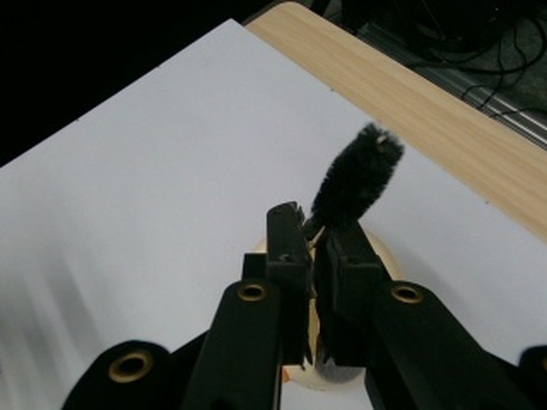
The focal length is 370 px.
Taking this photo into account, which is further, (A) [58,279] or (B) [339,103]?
(B) [339,103]

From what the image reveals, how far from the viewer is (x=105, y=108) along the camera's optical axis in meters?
0.47

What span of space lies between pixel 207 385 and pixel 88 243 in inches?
14.81

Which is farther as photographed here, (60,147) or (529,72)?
(529,72)

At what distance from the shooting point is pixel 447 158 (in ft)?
1.26

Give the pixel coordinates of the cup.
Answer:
(387,257)

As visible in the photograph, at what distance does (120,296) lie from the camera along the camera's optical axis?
346mm

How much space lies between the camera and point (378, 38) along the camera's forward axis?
1.43m

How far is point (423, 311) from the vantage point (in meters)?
0.07

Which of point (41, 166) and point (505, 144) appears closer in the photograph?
point (505, 144)

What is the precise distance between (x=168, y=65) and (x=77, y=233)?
0.25 m

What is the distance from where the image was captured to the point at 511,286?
0.966 ft

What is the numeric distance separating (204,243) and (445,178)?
0.24 meters

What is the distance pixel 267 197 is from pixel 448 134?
207mm

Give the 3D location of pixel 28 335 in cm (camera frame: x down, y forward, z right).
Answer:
(12.2, 34.3, -23.0)

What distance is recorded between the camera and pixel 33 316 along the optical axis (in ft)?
1.15

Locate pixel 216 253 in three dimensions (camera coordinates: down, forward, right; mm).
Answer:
(46, 349, -54)

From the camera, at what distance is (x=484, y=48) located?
1.32m
